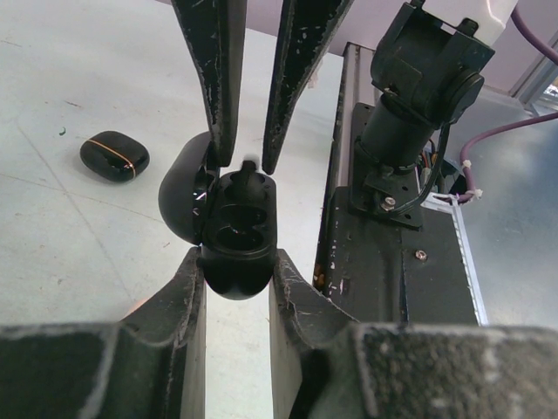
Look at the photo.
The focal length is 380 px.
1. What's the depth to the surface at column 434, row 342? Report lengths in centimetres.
3.5 cm.
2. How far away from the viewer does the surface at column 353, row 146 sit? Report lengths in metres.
0.411 m.
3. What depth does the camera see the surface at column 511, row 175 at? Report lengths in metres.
0.471 m.
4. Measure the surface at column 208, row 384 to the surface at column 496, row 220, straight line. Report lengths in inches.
13.2 in.
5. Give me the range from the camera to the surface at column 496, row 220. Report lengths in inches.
15.8 in.
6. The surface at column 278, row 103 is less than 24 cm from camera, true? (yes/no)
Yes.
